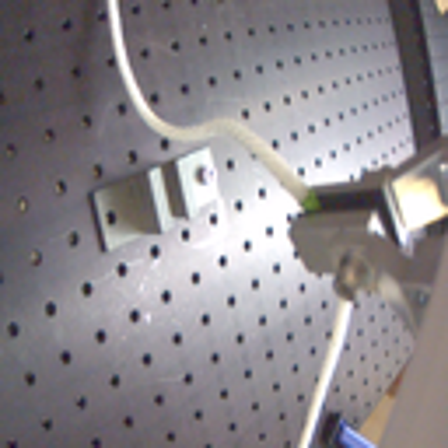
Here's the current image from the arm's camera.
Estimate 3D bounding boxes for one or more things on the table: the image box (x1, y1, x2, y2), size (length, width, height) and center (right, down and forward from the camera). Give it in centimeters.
silver metal bracket: [91, 147, 217, 252], [8.8, 3.0, 2.9], [-3.6, -1.3, 23.0] cm

